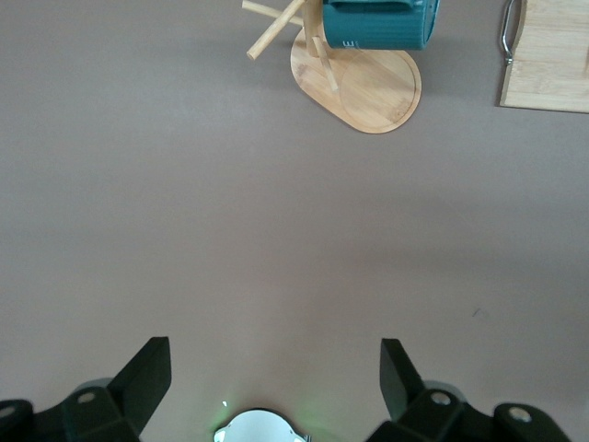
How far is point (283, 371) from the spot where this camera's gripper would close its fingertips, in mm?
582

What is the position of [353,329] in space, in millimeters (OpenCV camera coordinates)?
(106, 196, 671)

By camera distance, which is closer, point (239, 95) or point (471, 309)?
point (239, 95)

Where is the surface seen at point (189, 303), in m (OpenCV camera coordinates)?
(-0.207, 0.150, 0.679)

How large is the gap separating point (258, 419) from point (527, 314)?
0.550 m

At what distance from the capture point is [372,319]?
26.18 inches

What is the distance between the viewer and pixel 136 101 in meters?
0.601

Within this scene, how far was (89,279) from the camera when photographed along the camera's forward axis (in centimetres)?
68.0

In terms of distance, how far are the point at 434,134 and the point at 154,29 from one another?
1.606ft

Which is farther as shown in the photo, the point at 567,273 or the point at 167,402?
the point at 167,402

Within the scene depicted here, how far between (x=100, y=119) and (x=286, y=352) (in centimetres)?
54.0

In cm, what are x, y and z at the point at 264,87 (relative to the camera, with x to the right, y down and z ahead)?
(-5.4, -22.5, 58.5)

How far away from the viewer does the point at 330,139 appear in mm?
597

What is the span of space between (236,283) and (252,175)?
0.665ft

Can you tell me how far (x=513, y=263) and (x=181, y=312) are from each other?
615 millimetres

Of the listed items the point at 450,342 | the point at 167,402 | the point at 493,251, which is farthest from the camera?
the point at 167,402

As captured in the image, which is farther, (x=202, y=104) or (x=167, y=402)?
(x=167, y=402)

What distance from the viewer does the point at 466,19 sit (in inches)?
21.48

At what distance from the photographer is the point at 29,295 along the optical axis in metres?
0.694

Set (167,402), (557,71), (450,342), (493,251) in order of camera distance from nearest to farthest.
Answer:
(557,71) → (493,251) → (450,342) → (167,402)

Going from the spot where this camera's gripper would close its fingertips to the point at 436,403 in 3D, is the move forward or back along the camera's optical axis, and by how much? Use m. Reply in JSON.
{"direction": "back", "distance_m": 0.061}

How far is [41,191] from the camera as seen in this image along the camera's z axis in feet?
2.116

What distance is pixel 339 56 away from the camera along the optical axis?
1.829 ft

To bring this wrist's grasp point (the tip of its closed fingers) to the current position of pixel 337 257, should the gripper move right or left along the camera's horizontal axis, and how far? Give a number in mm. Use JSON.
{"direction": "right", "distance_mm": 82}

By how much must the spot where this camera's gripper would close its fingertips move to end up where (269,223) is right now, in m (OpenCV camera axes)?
(-0.040, -0.065, 0.471)

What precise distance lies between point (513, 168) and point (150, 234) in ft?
2.105

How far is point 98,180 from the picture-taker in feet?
2.082
